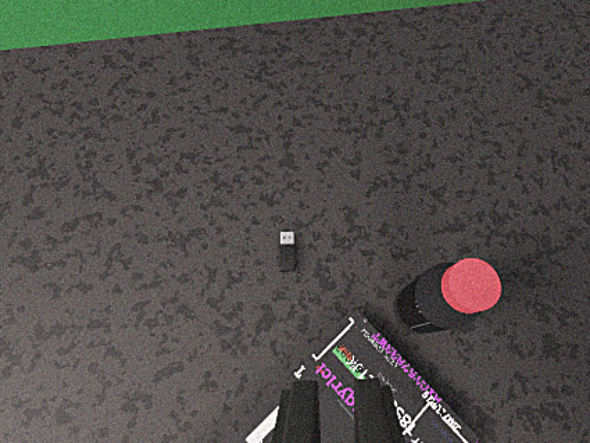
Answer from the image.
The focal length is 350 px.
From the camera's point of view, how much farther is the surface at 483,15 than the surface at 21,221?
Approx. 7.3 centimetres

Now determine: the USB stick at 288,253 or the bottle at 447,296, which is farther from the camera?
The USB stick

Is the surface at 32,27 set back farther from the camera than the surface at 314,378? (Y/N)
Y

